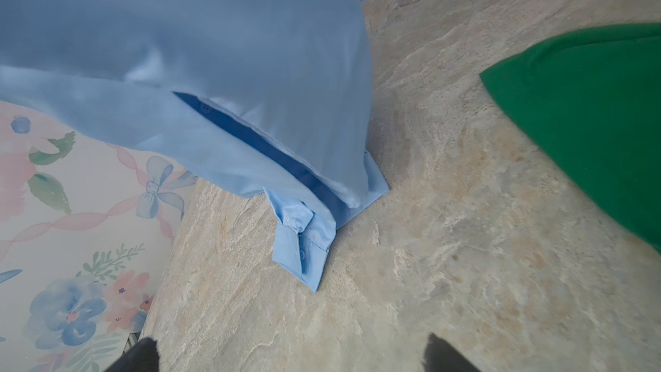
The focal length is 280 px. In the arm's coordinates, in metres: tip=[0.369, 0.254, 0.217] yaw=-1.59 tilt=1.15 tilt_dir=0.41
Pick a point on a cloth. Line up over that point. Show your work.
Cloth: at (606, 93)
Where the gripper would land: (463, 355)
Error right in the image: about 0.142 m
Error up in the image: about 0.152 m
Image right, in the arm's axes = (cos(yaw), sin(yaw)) = (cos(-1.59), sin(-1.59)) = (-0.019, -1.000)
Image up, in the arm's axes = (-sin(yaw), cos(yaw)) = (1.000, -0.019)
Move = error right * image right + error up * image up = 0.142 * (-0.019, -1.000) + 0.152 * (1.000, -0.019) = (0.149, -0.145) m
Target = tip + move = (0.369, 0.254) + (0.149, -0.145) = (0.518, 0.109) m
Distance to move = sqrt(0.149^2 + (-0.145)^2) = 0.208 m
Lined up to begin with (within 0.02 m)? 0.208 >= 0.02, so no
